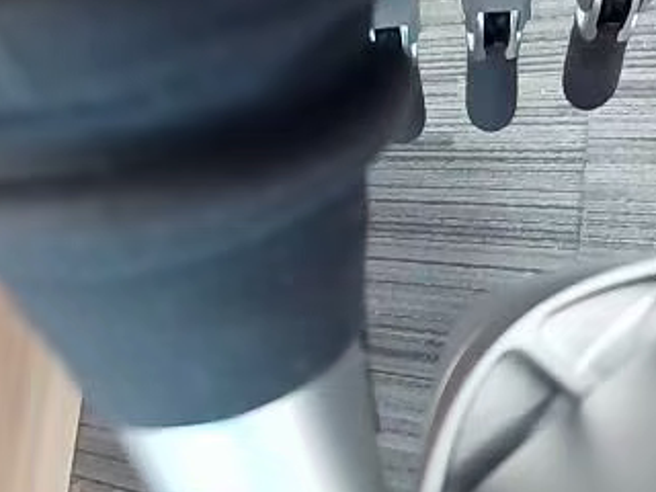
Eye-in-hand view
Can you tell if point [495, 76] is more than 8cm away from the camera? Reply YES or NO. YES
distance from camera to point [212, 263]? ~4.7cm
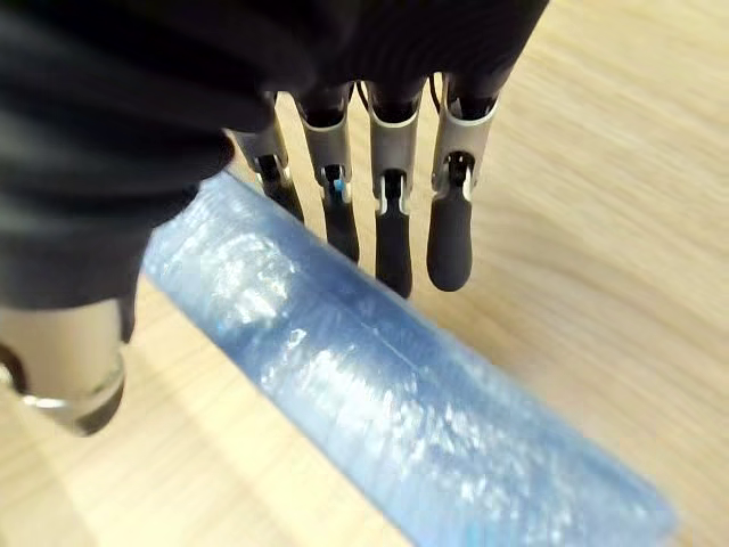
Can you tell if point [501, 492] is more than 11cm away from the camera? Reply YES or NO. NO
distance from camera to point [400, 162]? ~11.9cm
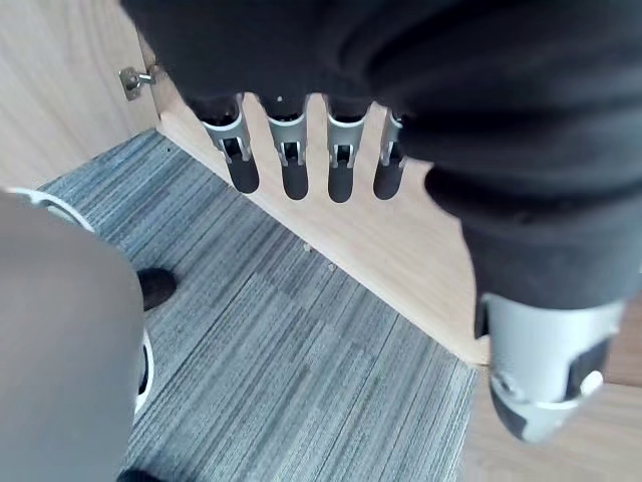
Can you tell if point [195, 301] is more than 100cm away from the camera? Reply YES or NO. NO
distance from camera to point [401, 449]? ~61.0cm
